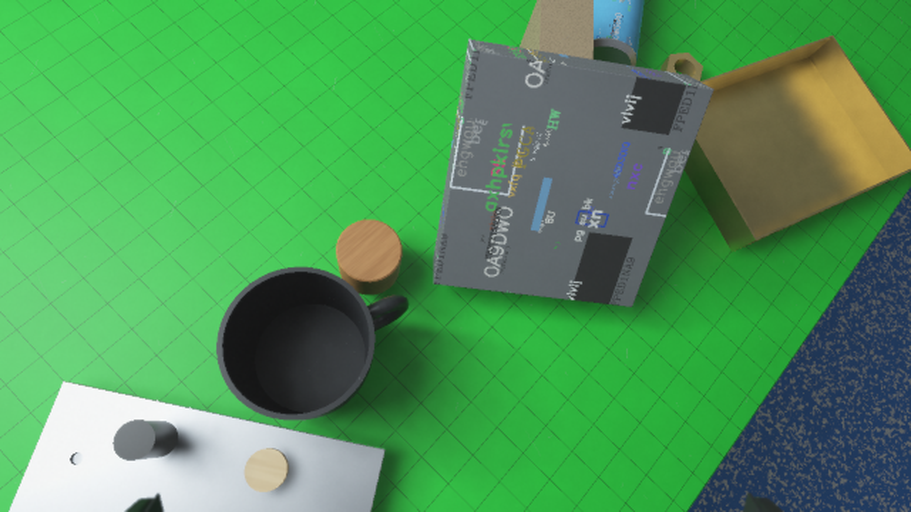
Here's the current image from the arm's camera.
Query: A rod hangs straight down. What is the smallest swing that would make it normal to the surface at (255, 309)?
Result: 88°.
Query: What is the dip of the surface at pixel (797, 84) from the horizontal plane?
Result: 0°.
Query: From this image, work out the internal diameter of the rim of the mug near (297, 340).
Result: 0.08 m.
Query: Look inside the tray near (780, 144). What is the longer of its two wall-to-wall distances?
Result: 0.19 m.
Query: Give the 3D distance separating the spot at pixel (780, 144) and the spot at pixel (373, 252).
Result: 0.39 m.
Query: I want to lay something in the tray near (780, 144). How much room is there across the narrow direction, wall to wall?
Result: 0.14 m.
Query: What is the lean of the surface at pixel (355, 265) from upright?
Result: 89°.
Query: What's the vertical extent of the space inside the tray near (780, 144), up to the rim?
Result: 0.03 m.
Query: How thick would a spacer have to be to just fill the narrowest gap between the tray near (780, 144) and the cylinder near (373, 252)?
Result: 0.26 m.
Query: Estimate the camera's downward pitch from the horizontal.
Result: 71°.
